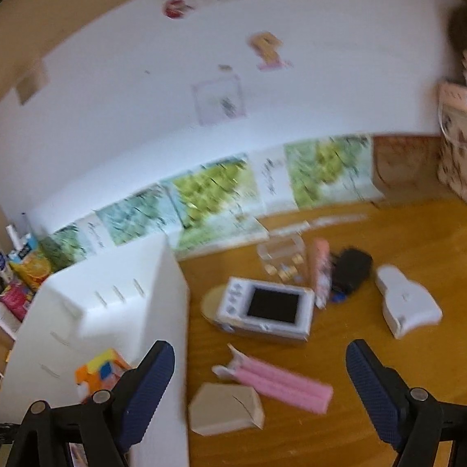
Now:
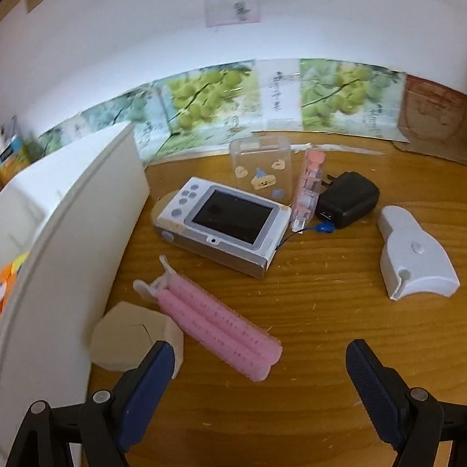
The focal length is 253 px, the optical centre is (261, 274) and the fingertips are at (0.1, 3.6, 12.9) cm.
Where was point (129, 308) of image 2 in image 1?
[215, 387]
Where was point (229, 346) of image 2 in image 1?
[299, 395]
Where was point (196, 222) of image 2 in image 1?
[250, 315]
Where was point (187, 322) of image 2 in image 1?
[264, 387]
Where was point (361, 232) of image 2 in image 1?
[365, 293]
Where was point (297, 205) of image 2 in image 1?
[317, 287]
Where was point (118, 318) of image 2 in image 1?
[209, 396]
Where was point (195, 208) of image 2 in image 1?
[246, 305]
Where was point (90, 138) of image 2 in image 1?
[128, 248]
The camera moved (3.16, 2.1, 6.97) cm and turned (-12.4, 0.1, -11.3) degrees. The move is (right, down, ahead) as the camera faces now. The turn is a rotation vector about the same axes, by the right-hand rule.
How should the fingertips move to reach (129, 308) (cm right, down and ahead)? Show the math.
Match in image 1: (215, 387)
Lens distortion: too large to triangulate
Depth by eye ≈ 14.5 cm
Right of the camera ≈ -8.4 cm
Down from the camera ≈ 2.2 cm
From the fingertips = (right, down, depth) - fingertips = (-8.4, 2.2, 14.5) - (0.1, 3.6, 12.9) = (-8.5, -1.4, 1.6) cm
Between the fingers? no
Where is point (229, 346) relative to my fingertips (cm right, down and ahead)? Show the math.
Match in image 1: (299, 395)
Lens distortion: significant, but it mostly cancels in the depth
Without the rotation = (299, 395) rotated by (12.4, -0.1, 11.3) degrees = (278, 338)
Disparity in x = 278 - 229 = 49 px
Pixels from centre = 278 - 261 = 17 px
Depth = (focal length × move right - pixels from centre × move ahead) / disparity = (253 × 3.16 - 17 × 6.97) / 49 = (799.48 - 118.49) / 49 = 680.99 / 49 = 13.9 cm
Right of the camera ≈ -1.8 cm
Down from the camera ≈ 4.1 cm
From the fingertips = (right, down, depth) - fingertips = (-1.8, 4.1, 13.9) - (0.1, 3.6, 12.9) = (-1.9, 0.5, 1.0) cm
Between the fingers? maybe
